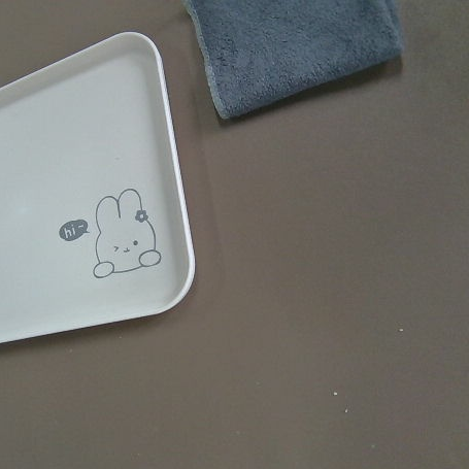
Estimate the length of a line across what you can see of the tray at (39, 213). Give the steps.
Real span ≈ 22.4 cm
Edges: (8, 85), (54, 331)
Span in pixels = √((54 - 8)² + (331 - 85)²) = 250 px
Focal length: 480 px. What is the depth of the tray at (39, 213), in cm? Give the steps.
Distance from the camera = focal length × real span / span in pixels = 480 × 22.4 / 250 = 43.0 cm
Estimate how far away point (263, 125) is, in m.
0.33
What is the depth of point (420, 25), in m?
0.29
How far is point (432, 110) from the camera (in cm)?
28.7
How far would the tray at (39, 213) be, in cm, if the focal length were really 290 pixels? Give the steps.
Distance from the camera = focal length × real span / span in pixels = 290 × 22.4 / 250 = 26.0 cm
